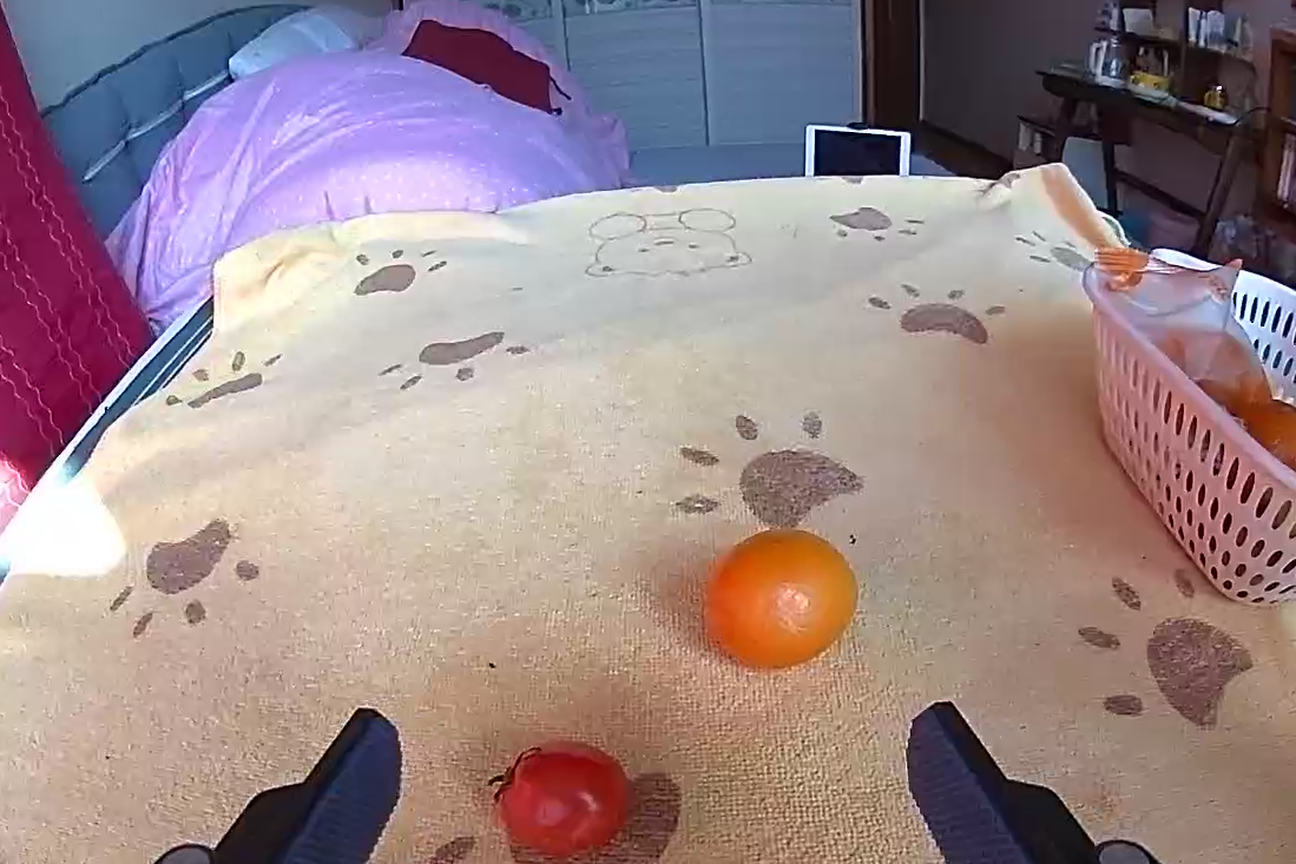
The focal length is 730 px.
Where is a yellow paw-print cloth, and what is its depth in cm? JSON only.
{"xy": [544, 447], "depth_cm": 28.0}
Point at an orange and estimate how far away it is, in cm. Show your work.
Pixel: (780, 597)
Edge pixels: (704, 599), (856, 599)
Span in the image = 856 − 704 = 152 px
Real span ≈ 4.1 cm
Depth = focal length × real span ÷ span in the image = 730 × 4.1 ÷ 152 = 19.7 cm
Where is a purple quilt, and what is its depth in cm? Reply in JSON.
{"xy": [355, 152], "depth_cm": 93.8}
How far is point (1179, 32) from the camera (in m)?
1.722
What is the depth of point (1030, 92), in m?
3.094
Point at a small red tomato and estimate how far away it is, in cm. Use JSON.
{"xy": [561, 797], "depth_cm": 15.2}
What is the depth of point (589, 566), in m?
0.235
